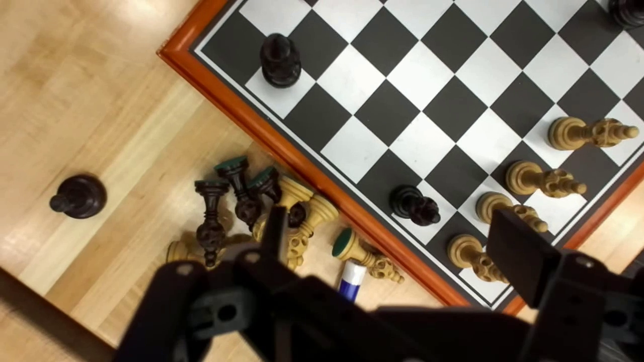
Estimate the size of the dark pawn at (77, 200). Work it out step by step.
Actual span ≈ 3.7 cm
Endpoints: (72, 217), (88, 173)
Span in the image = √((88 - 72)² + (217 - 173)²) = 47 px
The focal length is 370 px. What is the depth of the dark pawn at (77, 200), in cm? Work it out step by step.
Distance from the camera = focal length × actual span / span in the image = 370 × 3.7 / 47 = 29.1 cm
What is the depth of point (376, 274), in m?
0.31
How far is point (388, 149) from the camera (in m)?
0.30
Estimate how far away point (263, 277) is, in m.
0.10
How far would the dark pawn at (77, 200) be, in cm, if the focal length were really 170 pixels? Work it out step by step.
Distance from the camera = focal length × actual span / span in the image = 170 × 3.7 / 47 = 13.4 cm
